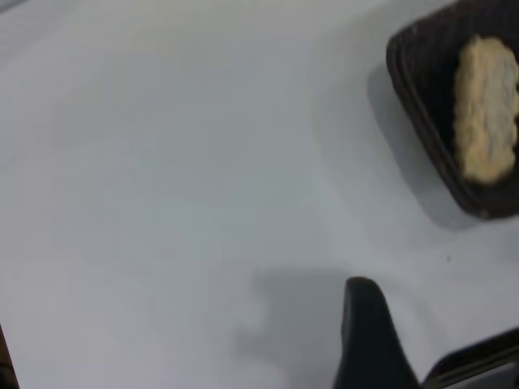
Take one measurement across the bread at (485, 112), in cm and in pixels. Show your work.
Physical size ≈ 14.3 cm
Opposite edges: (484, 183), (487, 38)
Size in pixels = √((487 - 484)² + (183 - 38)²) = 145 px
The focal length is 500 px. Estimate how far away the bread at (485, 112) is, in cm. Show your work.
Distance from the camera = focal length · physical size / size in pixels = 500 · 14.3 / 145 = 49.3 cm
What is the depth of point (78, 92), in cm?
60.0
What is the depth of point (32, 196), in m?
0.59
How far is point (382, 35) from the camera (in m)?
0.56
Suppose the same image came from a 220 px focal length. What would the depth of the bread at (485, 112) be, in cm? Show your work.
Distance from the camera = focal length · physical size / size in pixels = 220 · 14.3 / 145 = 21.7 cm
